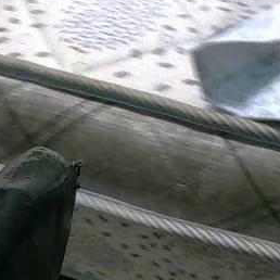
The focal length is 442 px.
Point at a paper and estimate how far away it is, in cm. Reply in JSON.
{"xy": [272, 70], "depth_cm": 24.7}
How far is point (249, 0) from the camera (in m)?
0.334
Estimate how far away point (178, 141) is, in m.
0.253
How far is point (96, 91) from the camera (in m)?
0.262
